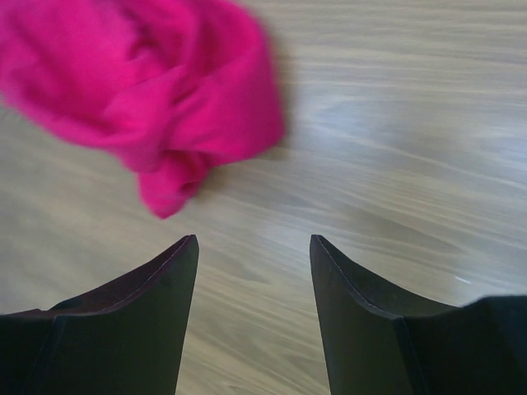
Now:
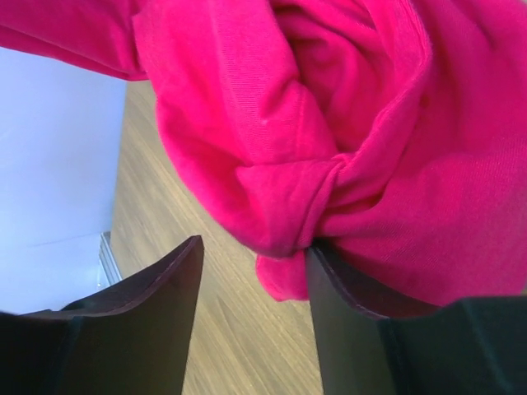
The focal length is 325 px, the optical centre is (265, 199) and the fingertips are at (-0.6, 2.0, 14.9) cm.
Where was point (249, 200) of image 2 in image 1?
[122, 124]
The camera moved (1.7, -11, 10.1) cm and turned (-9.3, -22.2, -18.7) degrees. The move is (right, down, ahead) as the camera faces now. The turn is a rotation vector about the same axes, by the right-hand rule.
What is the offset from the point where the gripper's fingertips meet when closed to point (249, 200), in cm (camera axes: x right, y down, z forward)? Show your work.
Match in image 1: (122, 124)
Lens distortion: small
With the camera's turn undone = (122, 124) rotated by (9.3, 22.2, 18.7) degrees = (289, 52)
Shift in y = 52 − 200 = -148 px
Pixels from centre = 52 − 199 = -147 px
Depth = (focal length × move down − pixels from centre × move ahead) / shift = (325 × (-11) − (-147) × 10.1) / (-148) = (-3575 − (-1484.7)) / (-148) = -2090.3 / (-148) = 14.1 cm
Right of the camera = (x − centre x) × depth / focal length = (249 − 265) × 14.1 / 325 = -0.7 cm
Down from the camera = (y − centre y) × depth / focal length = (200 − 199) × 14.1 / 325 = 0.0 cm
Offset = (right, down, depth) − fingertips = (-0.7, 0.0, 14.1) − (-0.6, 2.0, 14.9) = (-0.1, -2.0, -0.8) cm
Is that point where the fingertips would close? maybe
